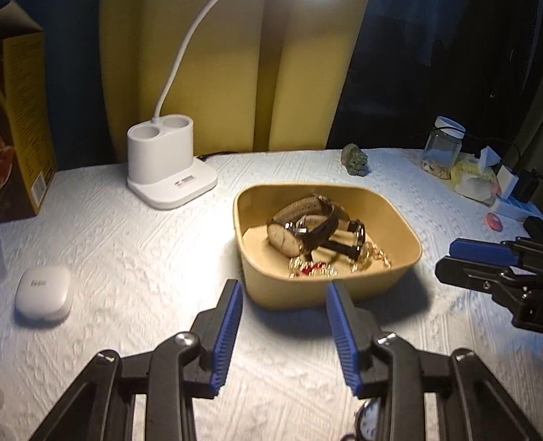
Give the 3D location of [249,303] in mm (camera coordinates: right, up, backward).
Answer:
(-19, -70, -222)

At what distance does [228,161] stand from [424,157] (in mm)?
391

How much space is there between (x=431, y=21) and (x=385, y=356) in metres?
1.157

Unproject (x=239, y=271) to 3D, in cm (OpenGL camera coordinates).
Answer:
(-3.0, -4.7, -24.8)

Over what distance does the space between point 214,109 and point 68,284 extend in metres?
0.296

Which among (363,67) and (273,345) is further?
(363,67)

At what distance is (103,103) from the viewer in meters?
0.328

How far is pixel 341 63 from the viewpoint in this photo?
1.132 ft

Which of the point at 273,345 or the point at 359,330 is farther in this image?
the point at 273,345

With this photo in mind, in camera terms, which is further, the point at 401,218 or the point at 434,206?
the point at 434,206

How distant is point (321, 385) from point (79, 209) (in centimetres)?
31.4

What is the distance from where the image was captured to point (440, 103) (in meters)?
0.907

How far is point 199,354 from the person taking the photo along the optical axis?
0.245ft

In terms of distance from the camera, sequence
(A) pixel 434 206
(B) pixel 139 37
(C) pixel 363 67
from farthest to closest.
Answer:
1. (C) pixel 363 67
2. (A) pixel 434 206
3. (B) pixel 139 37

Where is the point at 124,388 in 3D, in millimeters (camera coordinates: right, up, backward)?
(-46, -52, -63)

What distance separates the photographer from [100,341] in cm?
16.6

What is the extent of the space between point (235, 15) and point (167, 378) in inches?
14.74

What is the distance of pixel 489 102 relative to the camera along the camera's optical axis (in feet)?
2.447

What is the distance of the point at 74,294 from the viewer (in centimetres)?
18.9

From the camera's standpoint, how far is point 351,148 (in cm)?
42.8

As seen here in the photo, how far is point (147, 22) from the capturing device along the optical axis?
0.234 meters

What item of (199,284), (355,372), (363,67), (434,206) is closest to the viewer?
(355,372)

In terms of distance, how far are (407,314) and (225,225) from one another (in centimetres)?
21.0
